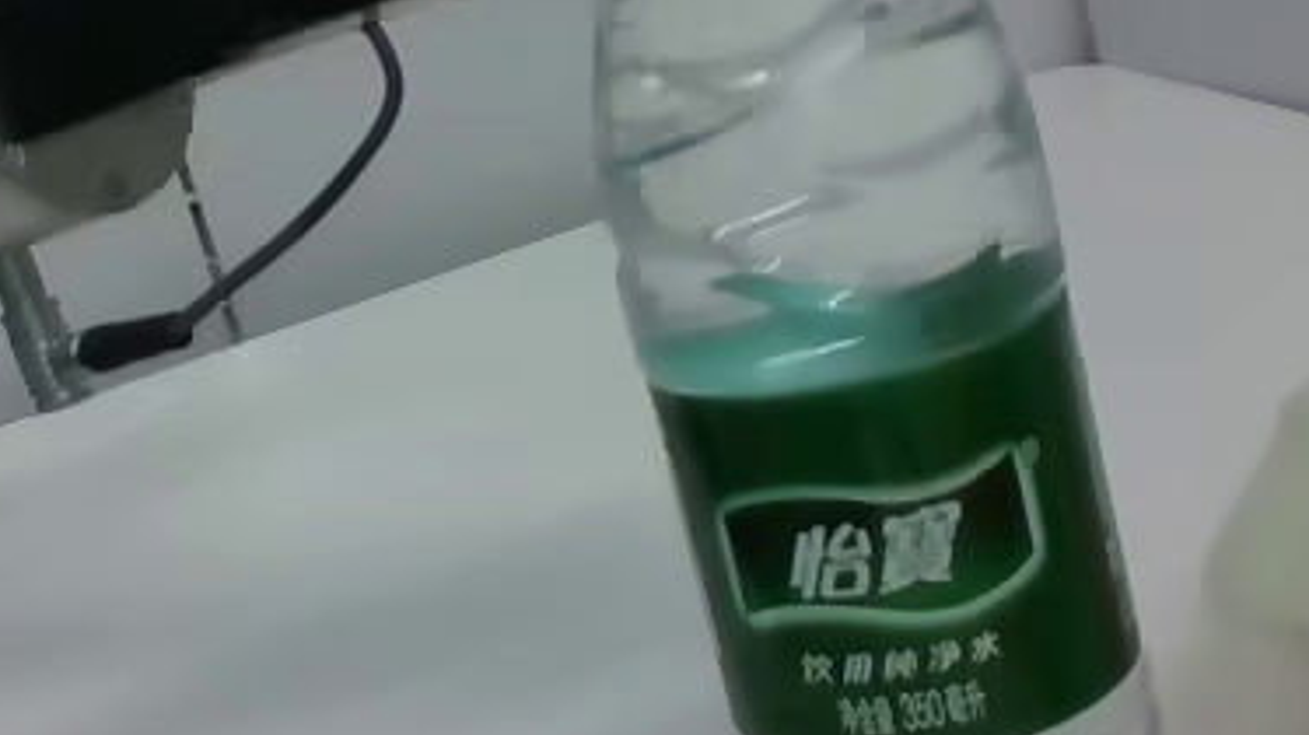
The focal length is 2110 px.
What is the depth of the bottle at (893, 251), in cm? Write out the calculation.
True span ≈ 5.8 cm
Endpoints: (631, 318), (1052, 212)
Span in the image = √((1052 - 631)² + (318 - 212)²) = 434 px
Depth = focal length × true span / span in the image = 2110 × 5.8 / 434 = 28.2 cm
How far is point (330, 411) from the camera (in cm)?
66.9
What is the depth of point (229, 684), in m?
0.511
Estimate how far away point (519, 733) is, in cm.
45.7
